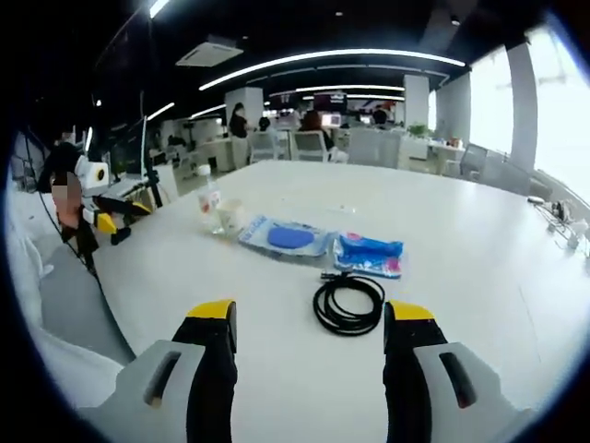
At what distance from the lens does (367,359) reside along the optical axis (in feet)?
0.615

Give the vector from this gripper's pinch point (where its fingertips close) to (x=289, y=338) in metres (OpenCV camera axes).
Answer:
(-0.035, 0.112, 0.099)

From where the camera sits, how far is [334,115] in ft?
10.460

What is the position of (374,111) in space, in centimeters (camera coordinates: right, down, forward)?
(211.0, -319.7, 517.5)

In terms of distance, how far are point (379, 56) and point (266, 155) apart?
3740mm

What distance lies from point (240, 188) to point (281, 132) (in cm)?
293.3

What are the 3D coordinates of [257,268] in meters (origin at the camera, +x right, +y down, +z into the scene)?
(-0.094, 0.103, 0.359)

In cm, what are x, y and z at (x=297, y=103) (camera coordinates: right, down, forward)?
(-17.0, -207.2, 323.8)

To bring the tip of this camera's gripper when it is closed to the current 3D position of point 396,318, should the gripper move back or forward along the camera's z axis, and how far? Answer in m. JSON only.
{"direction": "back", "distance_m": 0.051}

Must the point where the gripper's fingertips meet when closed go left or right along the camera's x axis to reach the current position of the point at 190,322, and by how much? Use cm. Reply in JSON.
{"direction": "left", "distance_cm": 6.6}

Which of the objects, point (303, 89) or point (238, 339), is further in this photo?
point (303, 89)

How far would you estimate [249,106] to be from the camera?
481.5 cm

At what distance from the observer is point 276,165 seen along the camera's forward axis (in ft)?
3.693

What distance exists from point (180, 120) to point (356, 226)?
19.824 ft

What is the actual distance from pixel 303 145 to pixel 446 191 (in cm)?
211.2

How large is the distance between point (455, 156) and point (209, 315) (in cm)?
350.1

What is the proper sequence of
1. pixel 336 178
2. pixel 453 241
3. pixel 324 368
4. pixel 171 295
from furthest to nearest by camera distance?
pixel 336 178 > pixel 453 241 > pixel 171 295 > pixel 324 368

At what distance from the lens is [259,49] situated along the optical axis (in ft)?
9.423

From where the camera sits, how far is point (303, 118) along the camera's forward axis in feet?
7.818

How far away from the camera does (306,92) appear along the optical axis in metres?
5.122

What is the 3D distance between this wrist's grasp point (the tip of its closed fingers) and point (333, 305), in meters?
0.170

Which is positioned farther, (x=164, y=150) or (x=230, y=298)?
(x=164, y=150)

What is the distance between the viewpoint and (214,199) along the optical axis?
0.438 m

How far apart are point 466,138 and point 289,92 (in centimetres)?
392.3

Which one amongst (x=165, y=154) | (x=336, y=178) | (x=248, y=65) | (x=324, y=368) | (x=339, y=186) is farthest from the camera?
(x=165, y=154)

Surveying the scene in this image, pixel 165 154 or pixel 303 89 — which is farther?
pixel 303 89

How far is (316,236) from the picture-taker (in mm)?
428
